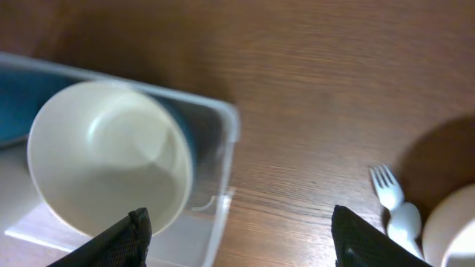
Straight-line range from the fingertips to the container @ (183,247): 297 mm.
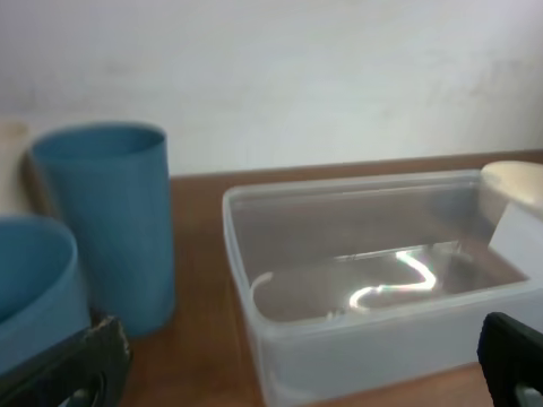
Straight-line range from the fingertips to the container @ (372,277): 327 mm.
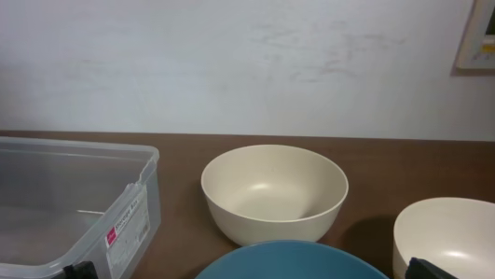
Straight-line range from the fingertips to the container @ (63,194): 376 mm.
